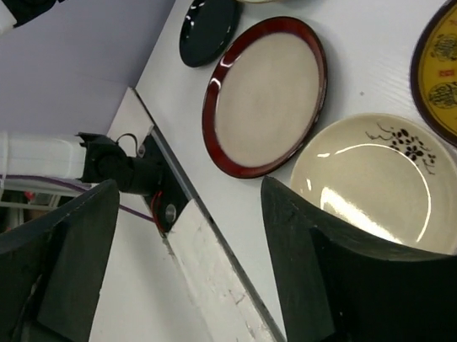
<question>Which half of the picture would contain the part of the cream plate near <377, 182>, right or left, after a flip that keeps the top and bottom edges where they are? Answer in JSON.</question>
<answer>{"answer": "left"}</answer>
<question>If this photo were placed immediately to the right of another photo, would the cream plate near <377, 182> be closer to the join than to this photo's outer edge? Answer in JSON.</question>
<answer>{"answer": "no"}</answer>
